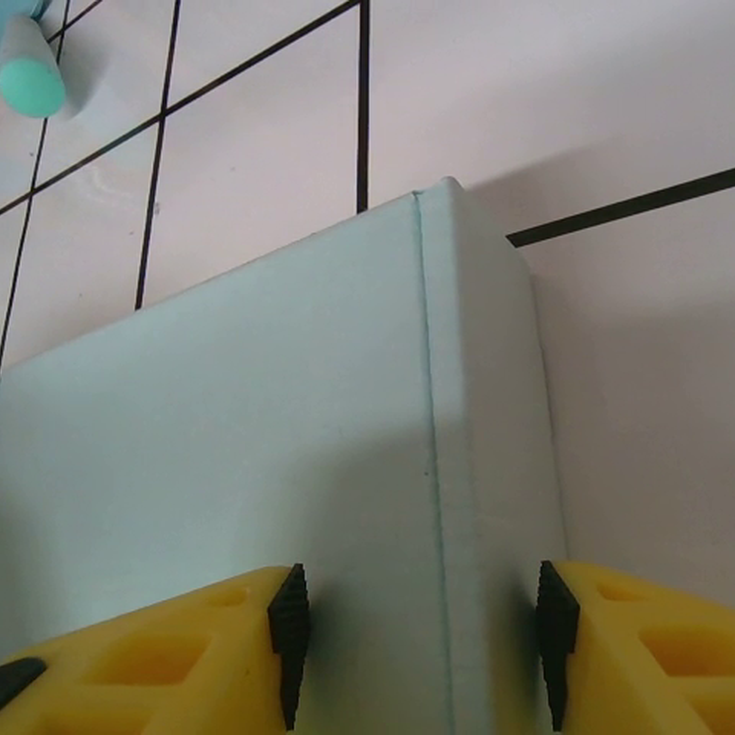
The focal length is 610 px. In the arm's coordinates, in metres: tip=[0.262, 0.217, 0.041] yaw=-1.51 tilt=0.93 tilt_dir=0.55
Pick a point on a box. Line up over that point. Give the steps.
Box: pixel (227, 460)
Spot straight below the gripper: (423, 597)
Error right in the picture ~ -0.037 m
Error up in the picture ~ 0.024 m
Picture right, in the arm's axes = (cos(yaw), sin(yaw)) = (cos(-1.51), sin(-1.51)) = (0.061, -0.998)
Picture up, in the arm's axes = (-sin(yaw), cos(yaw)) = (0.998, 0.061)
Move = error right * picture right + error up * picture up = -0.037 * (0.061, -0.998) + 0.024 * (0.998, 0.061) = (0.022, 0.038) m
New position = tip + move = (0.262, 0.217) + (0.022, 0.038) = (0.284, 0.255) m
Distance to move = sqrt(0.022**2 + 0.038**2) = 0.044 m
Lined up to begin with (within 0.02 m)? 0.044 >= 0.02, so no
